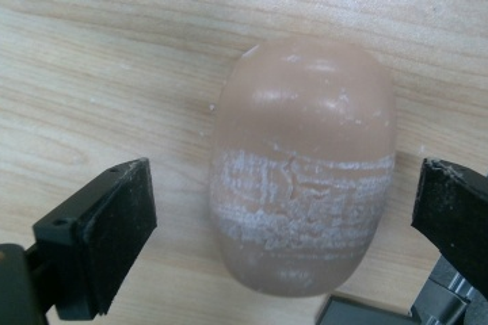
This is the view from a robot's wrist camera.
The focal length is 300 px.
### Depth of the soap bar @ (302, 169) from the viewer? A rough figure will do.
approximately 0.08 metres

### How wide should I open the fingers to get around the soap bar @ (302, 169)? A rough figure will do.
approximately 0.05 metres

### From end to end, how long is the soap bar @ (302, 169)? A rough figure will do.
approximately 0.07 metres

